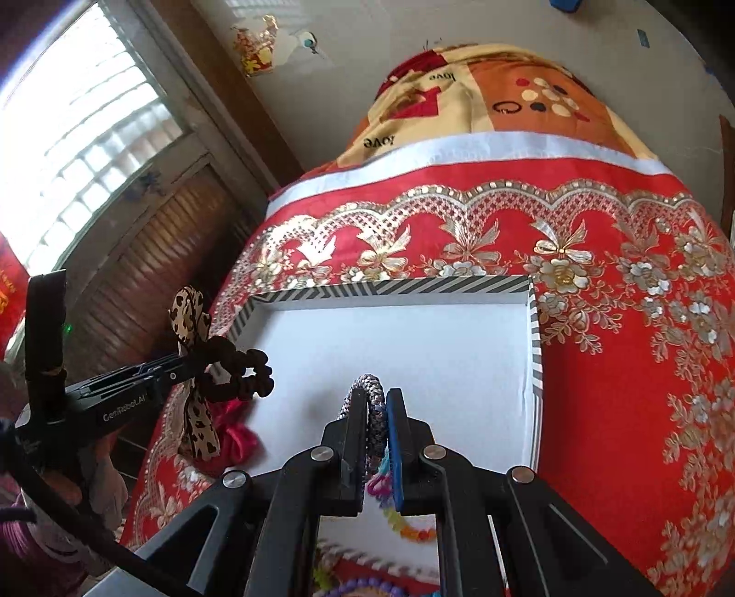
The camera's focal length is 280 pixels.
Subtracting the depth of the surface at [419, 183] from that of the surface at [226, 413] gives -7.0 cm.
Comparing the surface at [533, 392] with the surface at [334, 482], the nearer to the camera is the surface at [334, 482].
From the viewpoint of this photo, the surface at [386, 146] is 38.7 cm away.
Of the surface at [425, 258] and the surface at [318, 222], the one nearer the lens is the surface at [425, 258].
